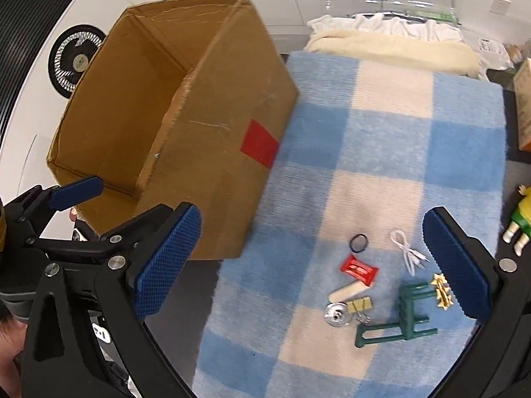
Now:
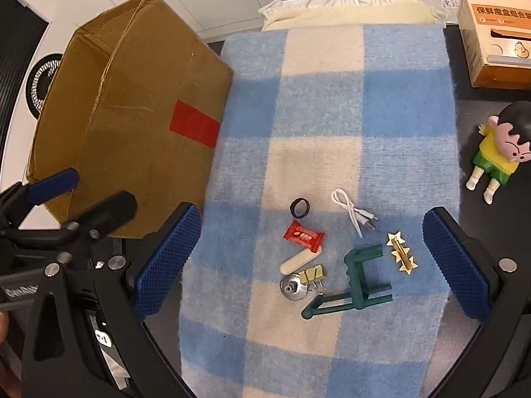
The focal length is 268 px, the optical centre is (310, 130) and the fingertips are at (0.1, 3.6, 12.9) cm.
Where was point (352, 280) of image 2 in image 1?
[409, 315]
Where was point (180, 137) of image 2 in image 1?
[247, 158]
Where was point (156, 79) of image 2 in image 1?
[239, 95]
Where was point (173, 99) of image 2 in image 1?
[248, 118]
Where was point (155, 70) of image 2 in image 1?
[239, 85]
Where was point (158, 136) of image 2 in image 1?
[229, 156]
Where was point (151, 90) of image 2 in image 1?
[231, 107]
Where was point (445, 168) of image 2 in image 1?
[489, 221]
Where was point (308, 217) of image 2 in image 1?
[365, 252]
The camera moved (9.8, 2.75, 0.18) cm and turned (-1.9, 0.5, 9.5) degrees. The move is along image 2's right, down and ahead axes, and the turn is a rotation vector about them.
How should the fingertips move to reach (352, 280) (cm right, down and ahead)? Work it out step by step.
Same point in image 1: (409, 315)
Lens distortion: too large to triangulate
Depth ≈ 23.9 cm
Right of the camera ≈ 4.2 cm
Down from the camera ≈ 15.2 cm
From the fingertips = (right, down, depth) - fingertips = (4.2, 15.2, 23.9) - (0.1, 3.6, 12.9) = (4.1, 11.6, 11.0) cm
Between the fingers? no
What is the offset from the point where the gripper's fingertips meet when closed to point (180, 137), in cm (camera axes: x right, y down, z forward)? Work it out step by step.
Same point in image 1: (247, 158)
Lens distortion: too large to triangulate
Depth ≈ 32.8 cm
Right of the camera ≈ -17.4 cm
Down from the camera ≈ 1.0 cm
From the fingertips = (right, down, depth) - fingertips = (-17.4, 1.0, 32.8) - (0.1, 3.6, 12.9) = (-17.5, -2.6, 19.9) cm
Between the fingers? no
